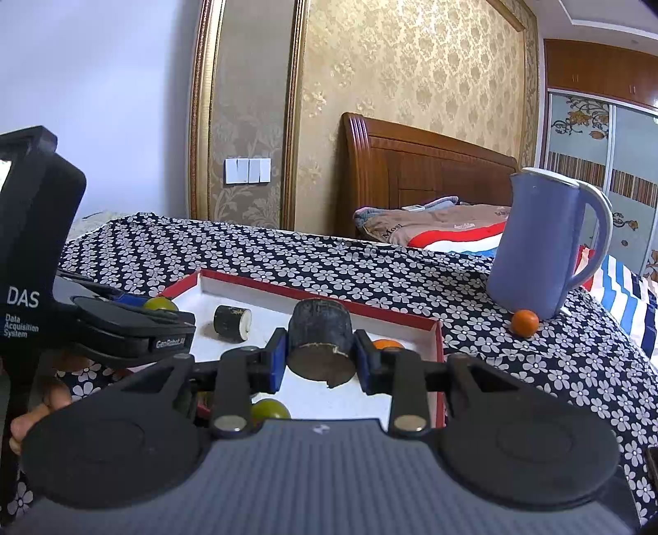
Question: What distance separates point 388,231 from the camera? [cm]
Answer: 109.7 centimetres.

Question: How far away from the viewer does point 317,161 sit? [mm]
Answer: 1252 millimetres.

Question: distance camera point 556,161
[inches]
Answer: 99.0 inches.

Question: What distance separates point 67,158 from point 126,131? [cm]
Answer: 24.1 centimetres.

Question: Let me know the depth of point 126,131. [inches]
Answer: 33.6 inches.

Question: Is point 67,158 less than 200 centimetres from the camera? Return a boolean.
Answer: True

